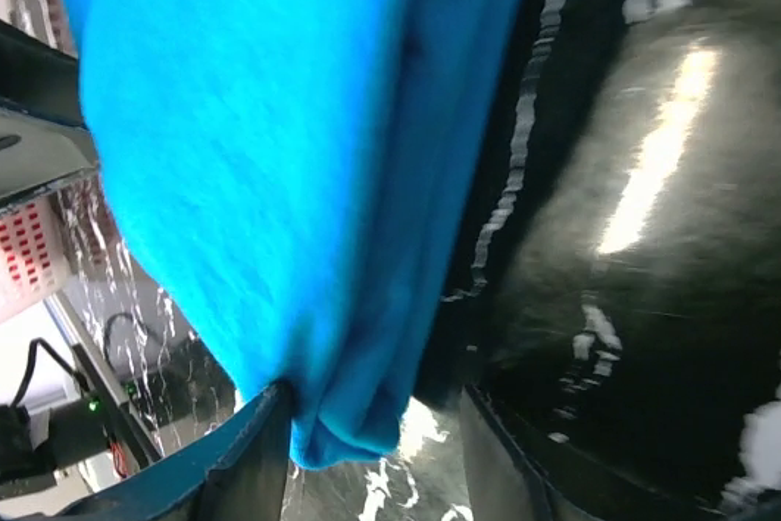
- lateral correction for the blue cloth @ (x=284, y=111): Left.
- the blue cloth depth along approach from fingertips: 0.9 in.
